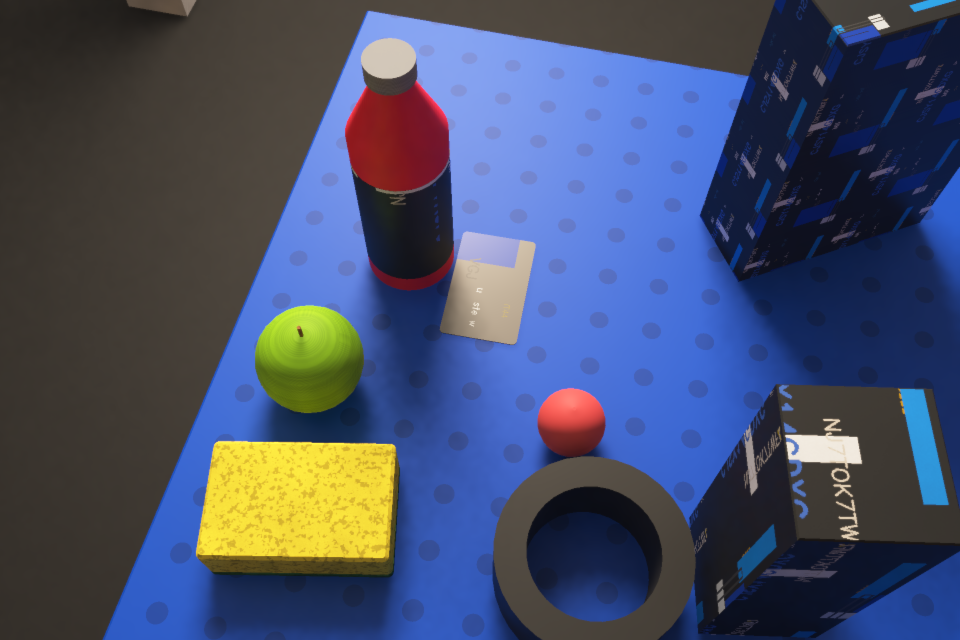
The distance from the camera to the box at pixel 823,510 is 0.38m.
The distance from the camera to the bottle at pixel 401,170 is 0.54m.
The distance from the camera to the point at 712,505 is 0.52m.
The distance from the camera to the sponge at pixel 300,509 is 0.54m.
